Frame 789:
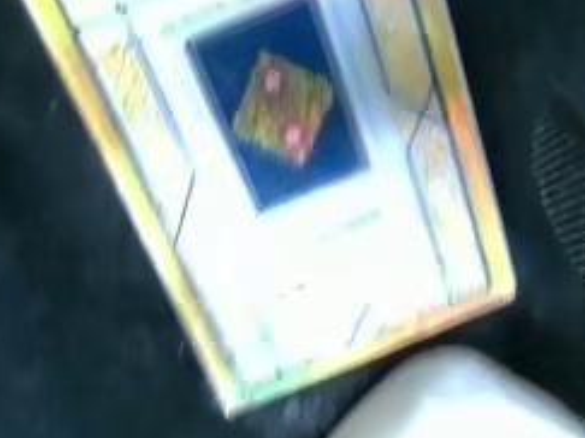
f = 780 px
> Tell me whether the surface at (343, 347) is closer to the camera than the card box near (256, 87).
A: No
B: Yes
A: No
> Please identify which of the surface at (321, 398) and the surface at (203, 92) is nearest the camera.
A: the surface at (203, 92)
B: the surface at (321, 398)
A: the surface at (203, 92)
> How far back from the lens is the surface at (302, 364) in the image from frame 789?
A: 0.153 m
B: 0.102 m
A: 0.153 m
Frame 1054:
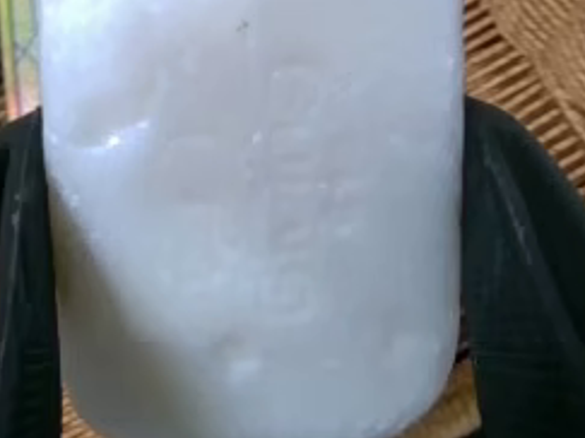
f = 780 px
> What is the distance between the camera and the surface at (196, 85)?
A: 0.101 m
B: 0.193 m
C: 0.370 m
A: 0.101 m
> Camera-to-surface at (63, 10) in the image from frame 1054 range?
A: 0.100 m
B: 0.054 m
A: 0.100 m
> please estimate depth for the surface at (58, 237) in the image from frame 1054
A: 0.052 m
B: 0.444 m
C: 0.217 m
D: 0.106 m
D: 0.106 m
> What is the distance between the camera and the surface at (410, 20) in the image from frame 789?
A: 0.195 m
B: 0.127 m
B: 0.127 m
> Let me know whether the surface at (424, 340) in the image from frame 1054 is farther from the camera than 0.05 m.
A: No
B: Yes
B: Yes
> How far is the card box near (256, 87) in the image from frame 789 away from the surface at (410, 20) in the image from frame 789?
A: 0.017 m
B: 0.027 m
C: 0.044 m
B: 0.027 m
